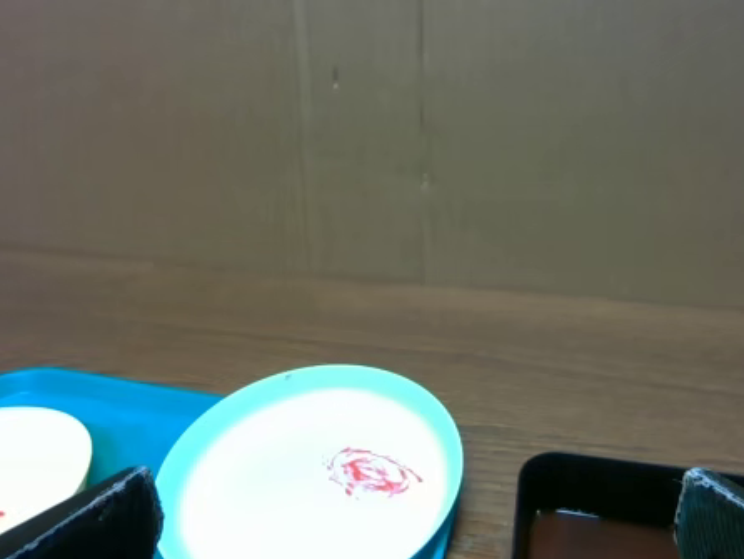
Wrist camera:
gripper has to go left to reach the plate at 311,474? yes
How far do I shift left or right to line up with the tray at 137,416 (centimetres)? left 22.1
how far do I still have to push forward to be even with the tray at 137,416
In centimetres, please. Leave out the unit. 27.3
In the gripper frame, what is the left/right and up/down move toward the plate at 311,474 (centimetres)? left 6.8; down 17.4
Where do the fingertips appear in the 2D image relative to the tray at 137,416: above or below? below
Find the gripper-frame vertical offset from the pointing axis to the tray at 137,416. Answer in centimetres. down 18.9
